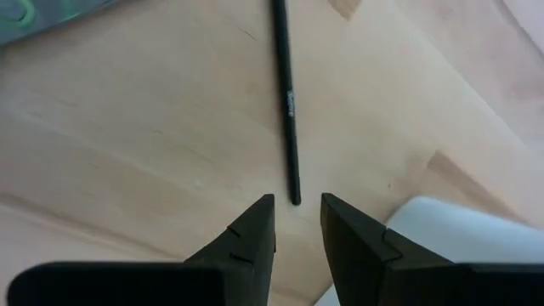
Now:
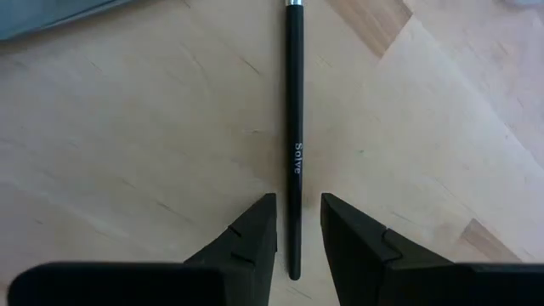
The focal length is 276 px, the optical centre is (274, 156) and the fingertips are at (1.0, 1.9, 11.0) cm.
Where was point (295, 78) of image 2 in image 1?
[283, 40]
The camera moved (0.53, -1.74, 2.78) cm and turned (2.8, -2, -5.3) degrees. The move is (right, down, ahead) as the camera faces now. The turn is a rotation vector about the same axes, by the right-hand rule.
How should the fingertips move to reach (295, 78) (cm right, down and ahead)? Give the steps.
In image 1: (283, 40)
Lens distortion: small
Corrected for the turn = (283, 40) rotated by (-2.8, 2, 5.3) degrees = (302, 57)
Shift in y = 57 - 78 = -21 px
Pixels from centre = 57 - 156 = -99 px
Depth = (focal length * move down - pixels from centre * move ahead) / shift = (276 * (-1.74) - (-99) * 2.78) / (-21) = (-480.24 - (-275.22)) / (-21) = -205.02 / (-21) = 9.8 cm
Right of the camera = (x - centre x) * depth / focal length = (295 - 274) * 9.8 / 276 = 0.7 cm
Down from the camera = (y - centre y) * depth / focal length = (78 - 156) * 9.8 / 276 = -2.8 cm
Offset = (right, down, depth) - fingertips = (0.7, -2.8, 9.8) - (1.0, 1.9, 11.0) = (-0.3, -4.7, -1.2) cm
Between the fingers? no
